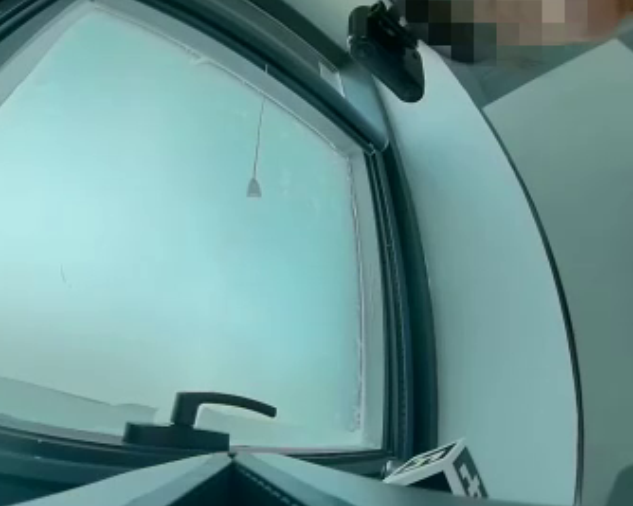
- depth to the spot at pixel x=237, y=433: 31.1 centimeters.
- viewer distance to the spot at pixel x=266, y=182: 54.5 centimeters.
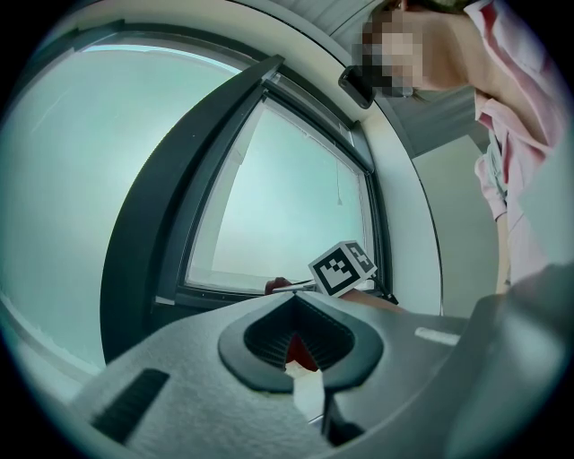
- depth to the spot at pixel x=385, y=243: 66.2 centimeters.
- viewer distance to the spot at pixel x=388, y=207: 72.8 centimeters.
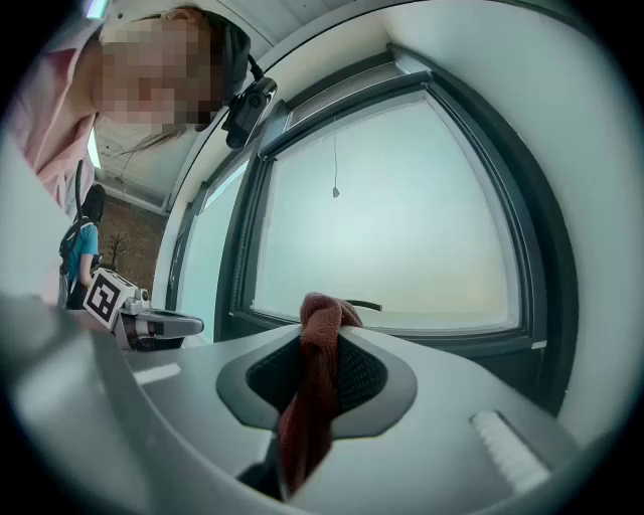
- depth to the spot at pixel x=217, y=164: 161.6 centimeters.
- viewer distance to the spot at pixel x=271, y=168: 72.6 centimeters.
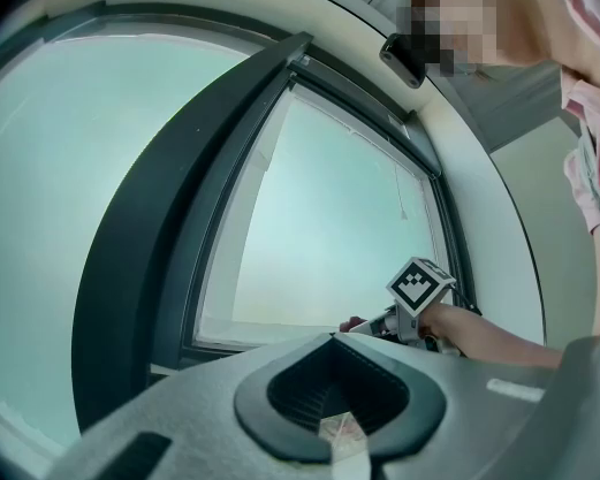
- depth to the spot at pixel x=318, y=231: 38.8 centimeters.
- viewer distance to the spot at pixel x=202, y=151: 21.3 centimeters.
